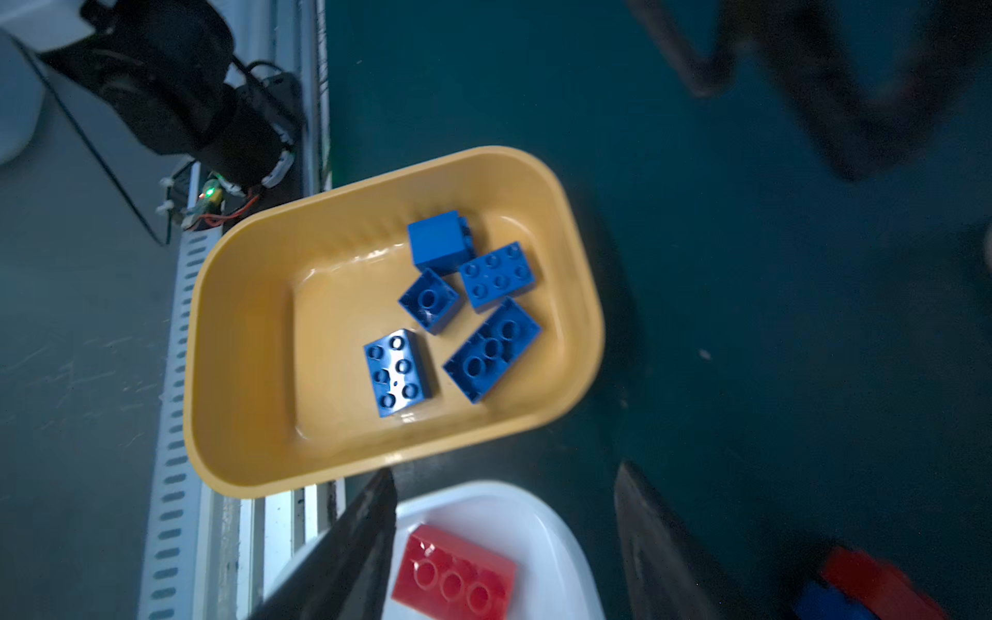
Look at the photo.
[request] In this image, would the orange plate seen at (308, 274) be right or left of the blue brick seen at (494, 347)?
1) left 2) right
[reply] 1) left
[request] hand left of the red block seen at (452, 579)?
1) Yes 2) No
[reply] 2) No
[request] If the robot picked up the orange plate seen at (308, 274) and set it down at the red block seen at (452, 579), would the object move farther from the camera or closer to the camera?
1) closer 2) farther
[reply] 1) closer
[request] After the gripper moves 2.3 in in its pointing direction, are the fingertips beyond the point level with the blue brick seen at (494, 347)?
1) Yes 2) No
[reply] 2) No
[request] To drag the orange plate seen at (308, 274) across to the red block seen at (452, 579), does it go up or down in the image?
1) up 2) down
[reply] 2) down
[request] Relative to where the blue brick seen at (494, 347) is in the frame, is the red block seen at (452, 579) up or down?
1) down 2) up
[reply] 1) down
